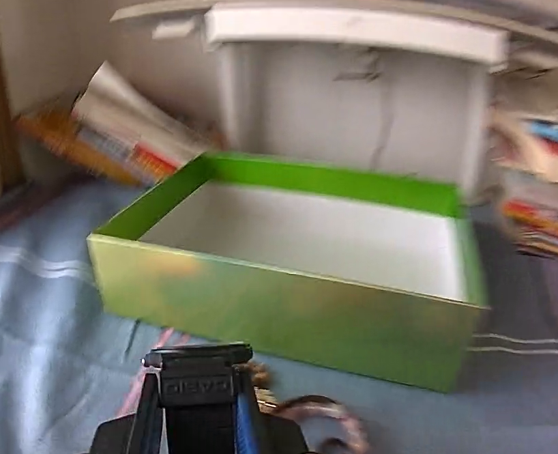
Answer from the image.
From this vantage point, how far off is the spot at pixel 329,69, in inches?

23.5 in

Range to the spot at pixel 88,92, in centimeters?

49.1 cm

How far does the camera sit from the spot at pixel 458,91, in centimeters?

56.2 cm

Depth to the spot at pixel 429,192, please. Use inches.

15.9 in

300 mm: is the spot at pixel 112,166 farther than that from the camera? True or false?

True

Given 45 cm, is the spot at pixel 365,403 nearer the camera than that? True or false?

True

